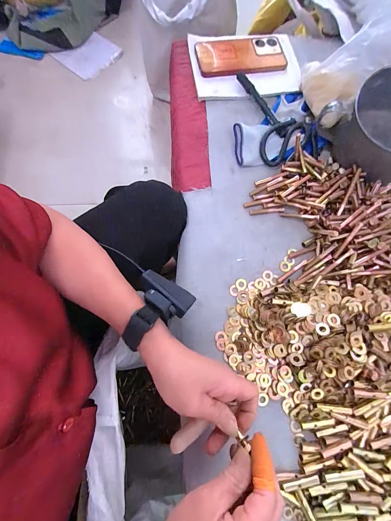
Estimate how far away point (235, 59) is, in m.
0.473
